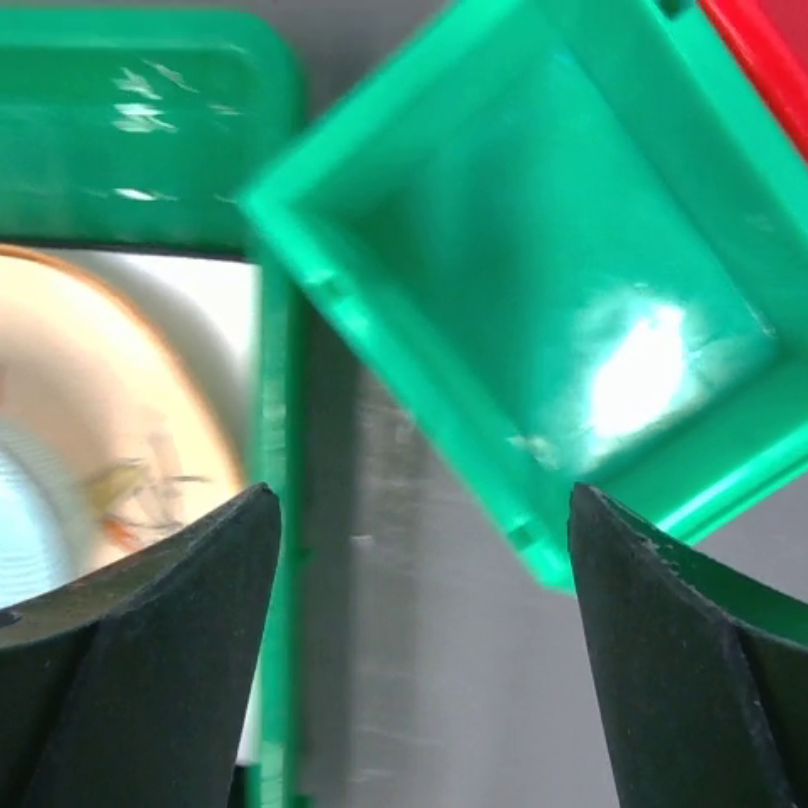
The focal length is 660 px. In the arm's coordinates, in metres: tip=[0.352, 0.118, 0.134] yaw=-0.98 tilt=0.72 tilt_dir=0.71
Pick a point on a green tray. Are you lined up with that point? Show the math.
Green tray: at (558, 223)
Going straight down, the gripper lands at: (440, 458)
Offset right in the image ≈ 0.037 m
Offset up in the image ≈ 0.074 m
Image right, in the arm's axes = (cos(yaw), sin(yaw)) = (cos(-0.98), sin(-0.98)) = (0.557, -0.830)
Image up, in the arm's axes = (-sin(yaw), cos(yaw)) = (0.830, 0.557)
Move = offset right · image right + offset up · image up = 0.037 · (0.557, -0.830) + 0.074 · (0.830, 0.557) = (0.082, 0.011) m
Target = tip + move = (0.352, 0.118) + (0.082, 0.011) = (0.434, 0.129) m
Length of the move = √(0.082² + 0.011²) = 0.083 m
Lined up (within 0.02 m)? 0.083 ≥ 0.02, so no
